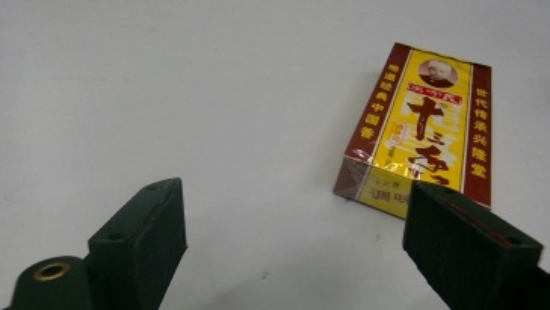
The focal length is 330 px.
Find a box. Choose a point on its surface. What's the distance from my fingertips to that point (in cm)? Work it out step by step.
Where the fingertips would meet: pixel (291, 203), depth: about 11.4 cm
Box: pixel (422, 138), depth: about 14.5 cm
Ahead = object depth - fingertip depth = 14.5 - 11.4 = 3.1 cm
Right of the fingertips: about 6.1 cm
Down from the fingertips: about -2.7 cm
Straight-line distance = sqrt(ahead^2 + right^2 + down^2) = sqrt(3.1^2 + 6.1^2 + (-2.7)^2) = 7.4 cm
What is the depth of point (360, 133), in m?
0.145
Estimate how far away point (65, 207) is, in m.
0.139
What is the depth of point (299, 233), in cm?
13.8
